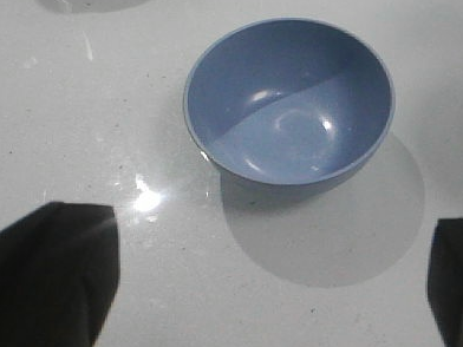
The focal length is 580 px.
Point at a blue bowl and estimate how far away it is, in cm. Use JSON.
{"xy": [289, 97], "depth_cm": 42.5}
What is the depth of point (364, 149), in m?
0.36
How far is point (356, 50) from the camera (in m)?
0.39
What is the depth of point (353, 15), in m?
0.49
